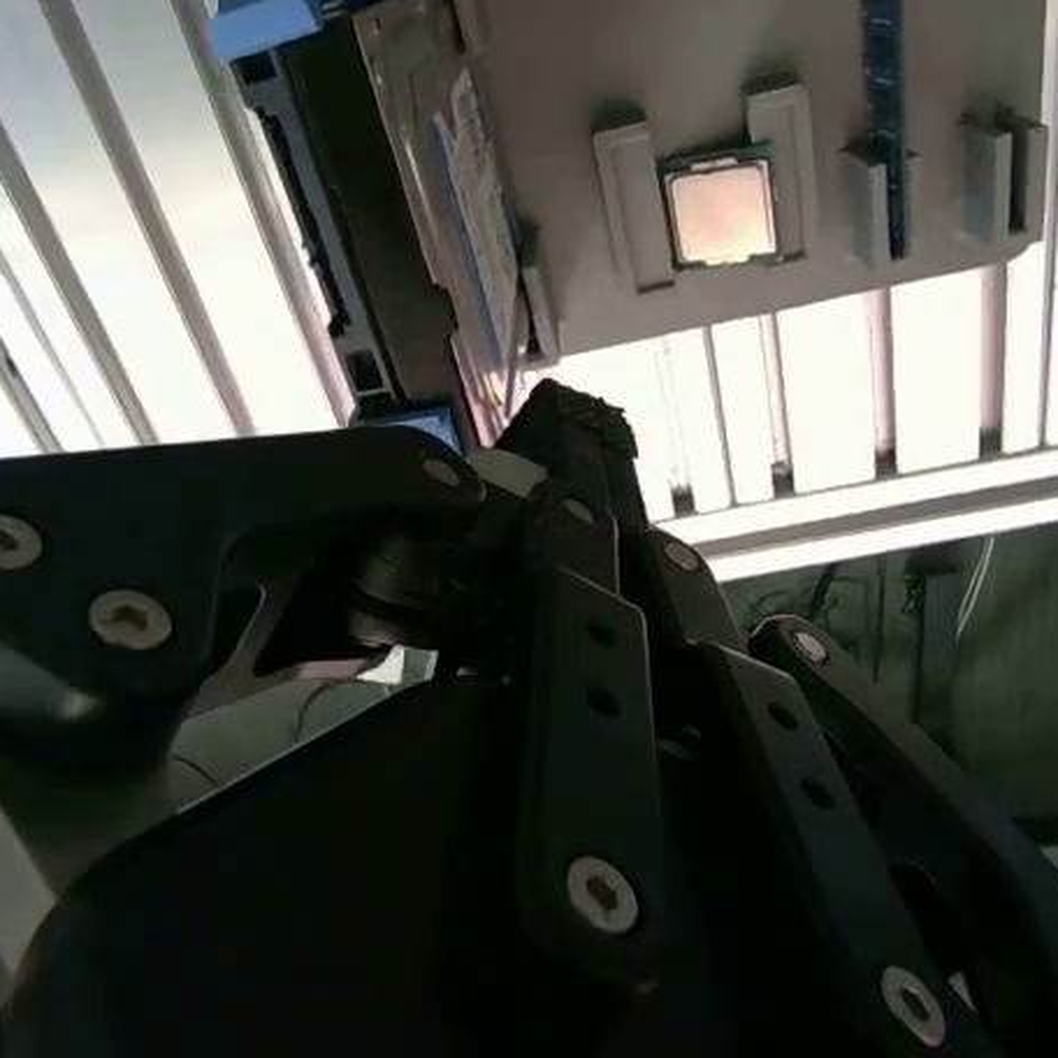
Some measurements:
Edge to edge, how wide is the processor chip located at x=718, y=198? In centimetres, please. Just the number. 3.1
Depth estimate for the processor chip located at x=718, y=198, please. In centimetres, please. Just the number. 29.0
